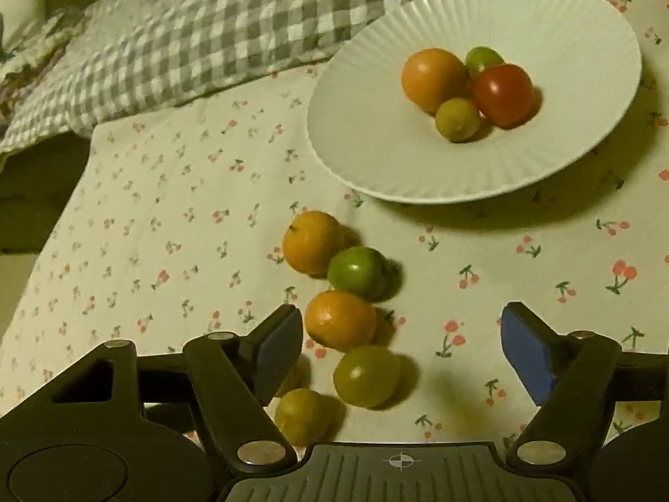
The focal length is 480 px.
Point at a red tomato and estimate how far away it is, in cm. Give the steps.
Pixel: (503, 94)
Edges: (483, 71), (528, 118)
Size in the image = √((528 − 483)² + (118 − 71)²) = 65 px
Real size ≈ 3.8 cm
Distance from the camera = focal length × real size / size in the image = 480 × 3.8 / 65 = 28.1 cm
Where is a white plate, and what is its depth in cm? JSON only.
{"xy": [377, 165], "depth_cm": 26.7}
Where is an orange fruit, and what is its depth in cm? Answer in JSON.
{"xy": [434, 78], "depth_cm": 28.8}
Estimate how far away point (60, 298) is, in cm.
34.6
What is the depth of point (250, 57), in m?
0.417
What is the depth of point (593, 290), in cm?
20.6
